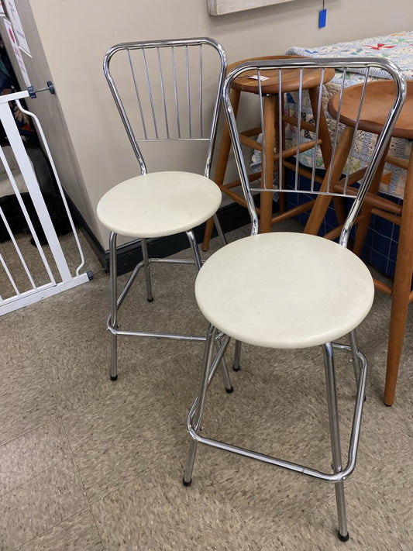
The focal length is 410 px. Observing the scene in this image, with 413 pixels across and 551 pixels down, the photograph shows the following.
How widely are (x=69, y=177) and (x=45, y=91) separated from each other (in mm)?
483

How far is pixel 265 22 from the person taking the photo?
178 centimetres

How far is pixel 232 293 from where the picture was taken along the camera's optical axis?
895mm

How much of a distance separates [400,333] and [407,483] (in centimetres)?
42

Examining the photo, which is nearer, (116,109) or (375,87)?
(375,87)

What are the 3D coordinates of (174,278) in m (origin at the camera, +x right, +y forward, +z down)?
(-0.15, 1.99, 0.01)

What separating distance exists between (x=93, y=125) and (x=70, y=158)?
0.82 feet

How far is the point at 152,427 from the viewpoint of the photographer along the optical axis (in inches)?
53.7

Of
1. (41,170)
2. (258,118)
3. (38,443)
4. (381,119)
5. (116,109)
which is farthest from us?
(41,170)

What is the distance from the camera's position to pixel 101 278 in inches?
80.3

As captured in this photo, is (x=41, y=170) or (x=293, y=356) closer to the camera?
(x=293, y=356)

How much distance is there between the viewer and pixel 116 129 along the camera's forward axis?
173 cm

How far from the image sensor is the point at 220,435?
132 cm

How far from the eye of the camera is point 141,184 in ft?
4.43

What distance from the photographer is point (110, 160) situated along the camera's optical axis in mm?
1788

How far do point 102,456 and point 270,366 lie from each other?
0.65m

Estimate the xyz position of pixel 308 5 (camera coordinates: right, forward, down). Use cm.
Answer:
(46, 184, -121)

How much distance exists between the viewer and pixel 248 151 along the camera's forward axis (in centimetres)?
208

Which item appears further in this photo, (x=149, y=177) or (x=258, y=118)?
(x=258, y=118)

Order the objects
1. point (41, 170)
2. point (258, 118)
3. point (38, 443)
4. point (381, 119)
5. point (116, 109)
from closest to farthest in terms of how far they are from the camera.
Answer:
point (381, 119) → point (38, 443) → point (116, 109) → point (258, 118) → point (41, 170)

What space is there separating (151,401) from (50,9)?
1.41 metres

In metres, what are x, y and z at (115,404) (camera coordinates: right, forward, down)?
(-0.32, 1.45, 0.46)

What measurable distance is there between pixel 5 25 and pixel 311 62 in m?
2.04
